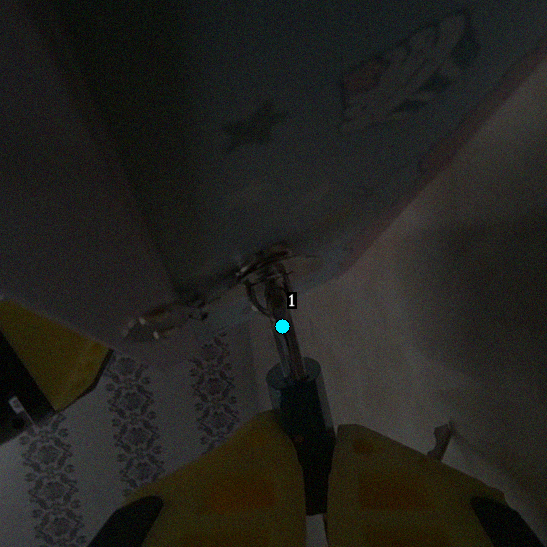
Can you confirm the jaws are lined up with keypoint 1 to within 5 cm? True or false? true
